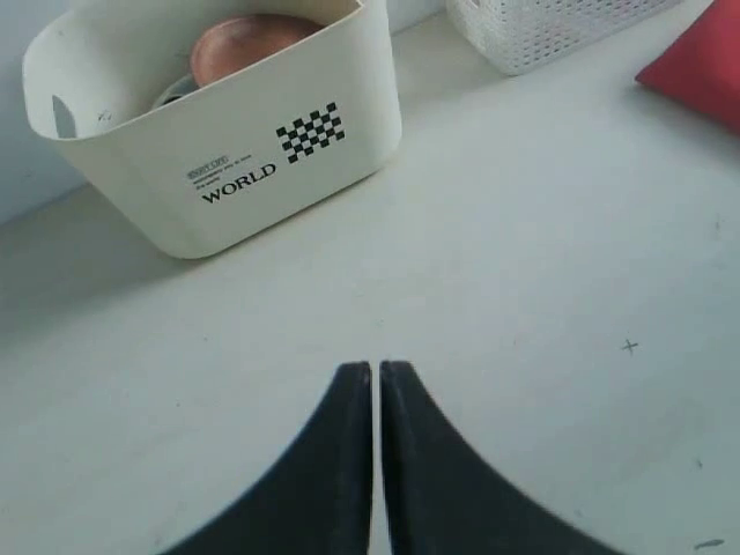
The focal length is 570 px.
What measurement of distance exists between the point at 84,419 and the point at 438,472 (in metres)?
0.391

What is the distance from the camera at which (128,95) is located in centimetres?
51.0

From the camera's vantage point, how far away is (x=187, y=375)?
401 millimetres

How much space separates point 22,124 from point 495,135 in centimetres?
39.8

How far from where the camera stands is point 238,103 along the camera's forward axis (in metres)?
0.372

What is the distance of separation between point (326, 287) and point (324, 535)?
363 millimetres

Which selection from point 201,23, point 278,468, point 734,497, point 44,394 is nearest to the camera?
point 278,468

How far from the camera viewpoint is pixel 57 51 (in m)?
0.439

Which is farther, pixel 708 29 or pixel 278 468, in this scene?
pixel 708 29

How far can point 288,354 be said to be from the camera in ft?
1.294

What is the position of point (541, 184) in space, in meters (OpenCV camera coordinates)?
(0.134, -0.052, 0.438)

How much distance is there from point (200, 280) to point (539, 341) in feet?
0.849

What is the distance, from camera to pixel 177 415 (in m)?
0.384

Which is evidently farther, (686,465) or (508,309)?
(508,309)

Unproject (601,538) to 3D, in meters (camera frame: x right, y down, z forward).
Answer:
(0.119, 0.145, 0.292)

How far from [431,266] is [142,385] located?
22.2 cm

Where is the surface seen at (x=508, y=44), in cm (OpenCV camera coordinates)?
(12.3, -18.1, 50.0)

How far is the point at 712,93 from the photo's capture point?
44.0 cm

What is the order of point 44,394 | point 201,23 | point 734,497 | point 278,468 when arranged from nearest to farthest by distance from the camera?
point 278,468 < point 734,497 < point 44,394 < point 201,23

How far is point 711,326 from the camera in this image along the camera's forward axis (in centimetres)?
34.4

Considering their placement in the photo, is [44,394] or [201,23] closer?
[44,394]

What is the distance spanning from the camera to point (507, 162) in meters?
0.460

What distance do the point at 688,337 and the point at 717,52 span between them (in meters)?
0.245
